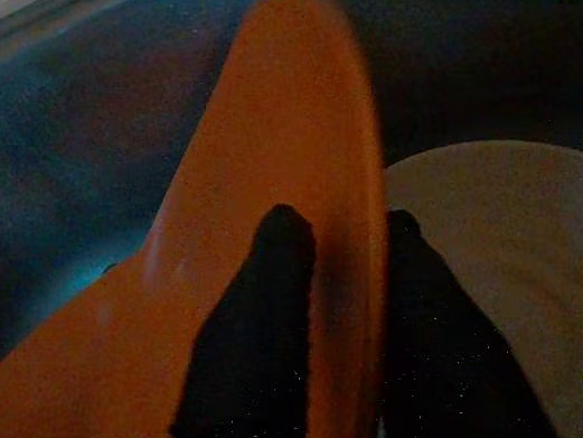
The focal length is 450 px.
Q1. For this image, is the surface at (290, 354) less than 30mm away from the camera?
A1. No.

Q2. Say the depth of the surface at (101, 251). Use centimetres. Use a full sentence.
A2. Relative to the camera, the surface at (101, 251) sits at a depth of 32.2cm.

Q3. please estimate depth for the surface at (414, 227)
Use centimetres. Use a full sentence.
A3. The estimated depth of the surface at (414, 227) from the camera is 8.0cm.

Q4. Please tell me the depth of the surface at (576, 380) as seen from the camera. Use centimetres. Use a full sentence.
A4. The estimated depth of the surface at (576, 380) from the camera is 17.3cm.

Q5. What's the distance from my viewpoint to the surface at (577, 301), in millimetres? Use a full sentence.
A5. Seen from the camera, the surface at (577, 301) lies at a depth of 185mm.

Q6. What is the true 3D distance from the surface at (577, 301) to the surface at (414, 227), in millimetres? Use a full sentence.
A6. The actual distance between the surface at (577, 301) and the surface at (414, 227) is close to 148mm.

